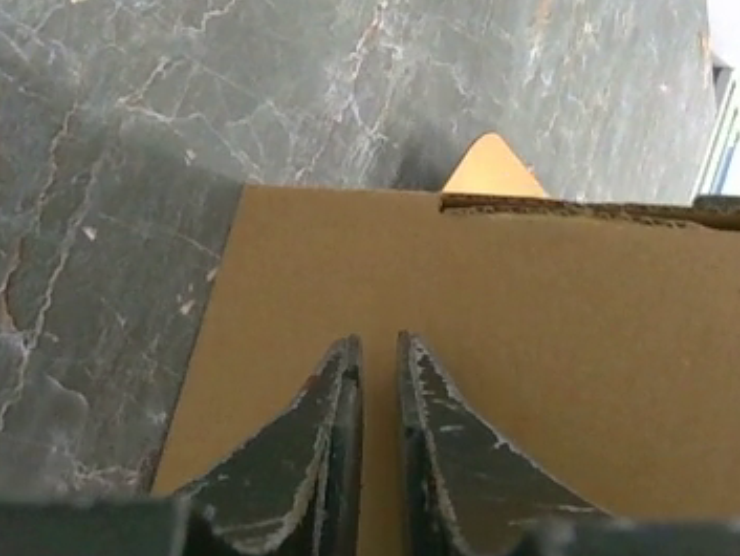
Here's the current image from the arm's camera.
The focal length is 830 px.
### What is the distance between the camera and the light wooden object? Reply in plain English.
Judging by eye, the light wooden object is 30.5 cm from the camera.

